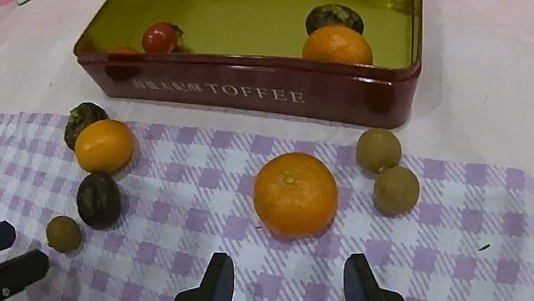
Question: What vertical direction in the picture is the round orange at (293, 188) from the mandarin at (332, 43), up or down?
Answer: down

Question: Compared with 8.2 centimetres, is the round orange at (293, 188) narrower? Reply YES or NO.
Answer: YES

Question: Versus the red tomato at (162, 38), is the mandarin further right or further left in the image?
Answer: right

Question: Which horizontal direction does the red tomato at (162, 38) take toward the round orange at (293, 188) in this image, right or left?
Answer: right

